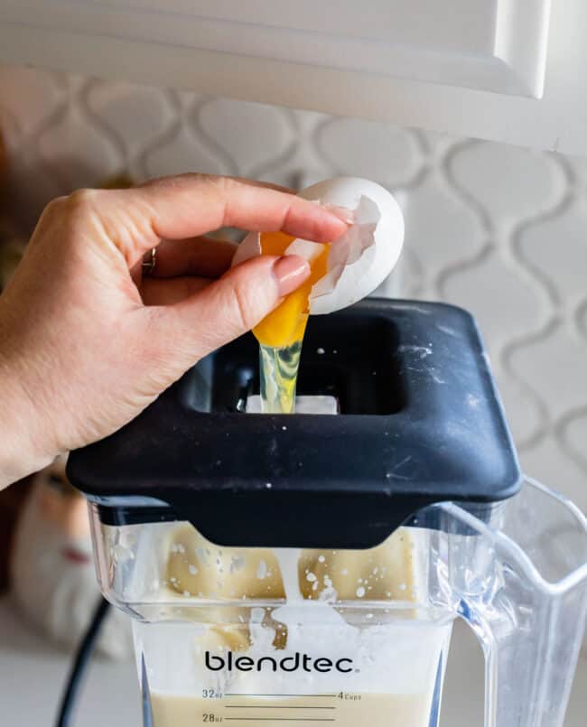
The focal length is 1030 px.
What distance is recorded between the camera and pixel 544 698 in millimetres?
452

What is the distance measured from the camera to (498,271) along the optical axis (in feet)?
2.26

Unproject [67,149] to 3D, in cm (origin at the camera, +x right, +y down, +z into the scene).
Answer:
(-16, -15, 74)

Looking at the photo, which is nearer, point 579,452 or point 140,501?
point 140,501

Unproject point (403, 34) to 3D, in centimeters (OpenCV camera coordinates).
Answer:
(5, -14, 45)

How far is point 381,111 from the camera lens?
1.63 feet

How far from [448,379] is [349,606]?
11 cm

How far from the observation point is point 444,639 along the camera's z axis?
1.59 feet

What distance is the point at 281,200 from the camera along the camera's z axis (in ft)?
1.43

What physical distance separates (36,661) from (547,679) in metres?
0.50

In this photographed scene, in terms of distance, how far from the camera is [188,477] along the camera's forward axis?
1.33ft

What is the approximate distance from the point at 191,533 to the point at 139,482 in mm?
60

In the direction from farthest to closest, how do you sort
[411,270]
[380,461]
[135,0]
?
[411,270] > [135,0] > [380,461]

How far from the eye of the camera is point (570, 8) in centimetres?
44

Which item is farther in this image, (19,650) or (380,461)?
(19,650)

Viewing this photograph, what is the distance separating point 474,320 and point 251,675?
206mm

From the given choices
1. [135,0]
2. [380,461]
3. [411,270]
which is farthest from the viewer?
[411,270]

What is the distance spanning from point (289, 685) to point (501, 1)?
32cm

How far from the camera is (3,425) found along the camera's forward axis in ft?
1.46

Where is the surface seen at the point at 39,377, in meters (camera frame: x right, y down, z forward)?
(-0.11, 0.01, 0.44)

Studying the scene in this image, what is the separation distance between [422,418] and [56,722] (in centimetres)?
41

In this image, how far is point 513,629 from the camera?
44 centimetres

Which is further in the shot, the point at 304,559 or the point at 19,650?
the point at 19,650
